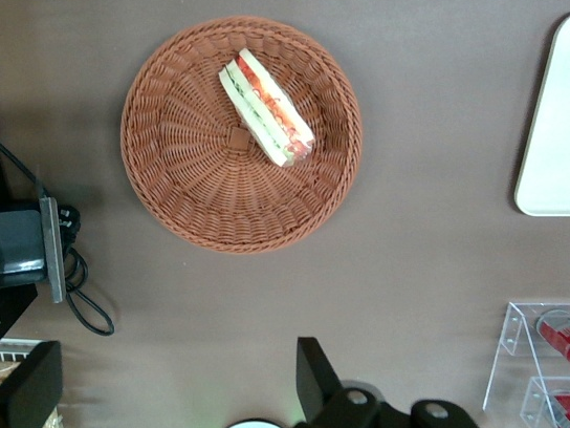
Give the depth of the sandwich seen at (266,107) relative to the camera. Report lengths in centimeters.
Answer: 44.5 cm
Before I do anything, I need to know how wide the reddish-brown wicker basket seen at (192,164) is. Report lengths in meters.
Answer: 0.294 m
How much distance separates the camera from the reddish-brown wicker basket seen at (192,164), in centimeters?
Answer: 55.2 cm
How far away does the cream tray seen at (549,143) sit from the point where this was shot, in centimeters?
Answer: 53.4 cm
